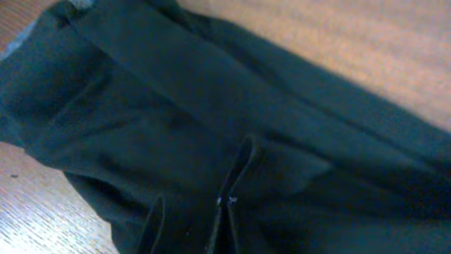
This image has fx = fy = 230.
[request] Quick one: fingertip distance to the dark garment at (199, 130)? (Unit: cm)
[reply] 7.7 centimeters
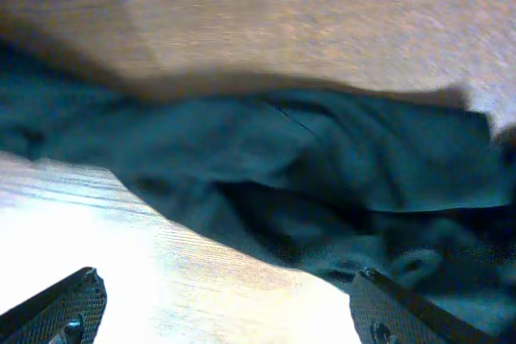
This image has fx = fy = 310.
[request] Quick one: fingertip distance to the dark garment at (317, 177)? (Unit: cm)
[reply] 14.2 centimeters
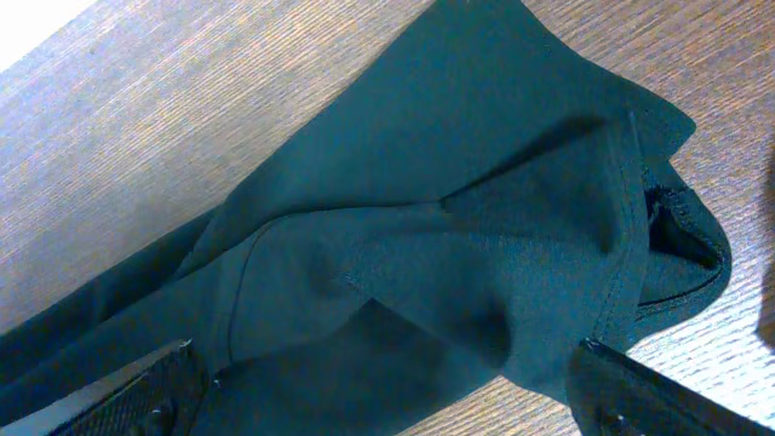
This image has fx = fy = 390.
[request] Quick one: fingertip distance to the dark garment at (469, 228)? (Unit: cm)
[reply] 7.9 centimeters
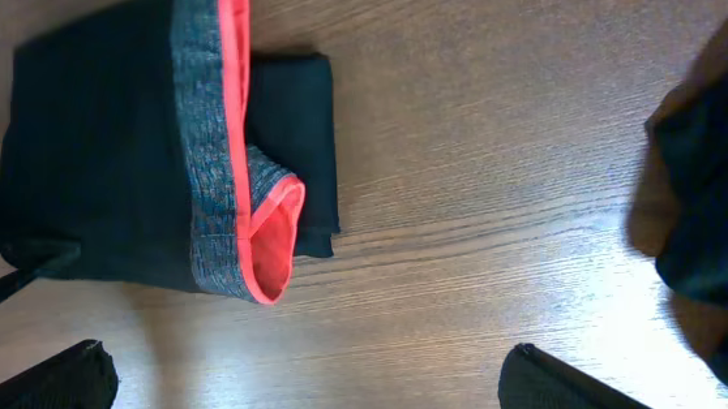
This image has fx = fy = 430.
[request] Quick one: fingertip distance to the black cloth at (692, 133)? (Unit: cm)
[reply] 28.5 centimeters
